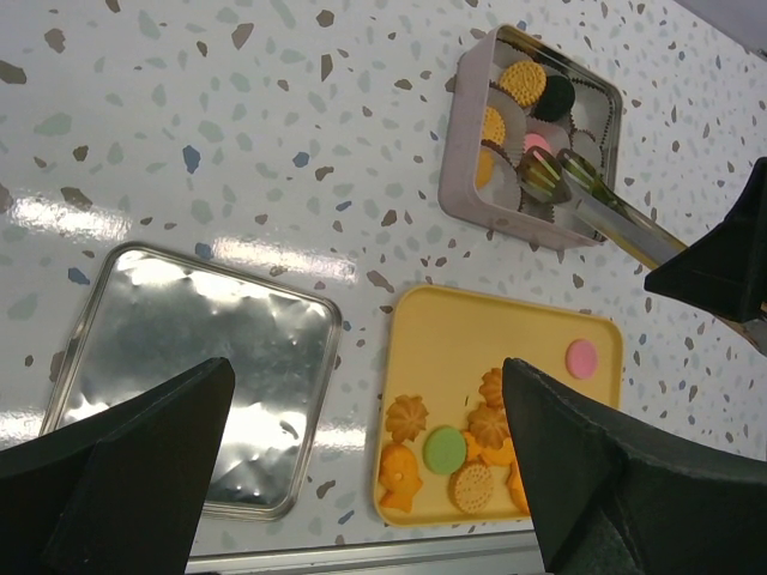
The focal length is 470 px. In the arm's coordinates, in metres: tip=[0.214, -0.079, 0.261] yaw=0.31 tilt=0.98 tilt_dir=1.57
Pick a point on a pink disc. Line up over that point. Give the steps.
Pink disc: pixel (581, 359)
Where the gripper would land: (245, 342)
Gap right in the picture ≈ 0.366 m
Gap up in the picture ≈ -0.024 m
Picture right, in the arm's axes = (cos(yaw), sin(yaw)) = (cos(0.31), sin(0.31)) = (0.952, 0.305)
Picture up, in the arm's axes = (-sin(yaw), cos(yaw)) = (-0.305, 0.952)
Move = gap right × picture right + gap up × picture up = 0.366 × (0.952, 0.305) + (-0.024) × (-0.305, 0.952) = (0.356, 0.089) m
Target = tip + move = (0.214, -0.079) + (0.356, 0.089) = (0.570, 0.010) m
Length of the move = √(0.356² + 0.089²) = 0.367 m
Lined up to begin with (within 0.02 m)? 0.367 ≥ 0.02, so no
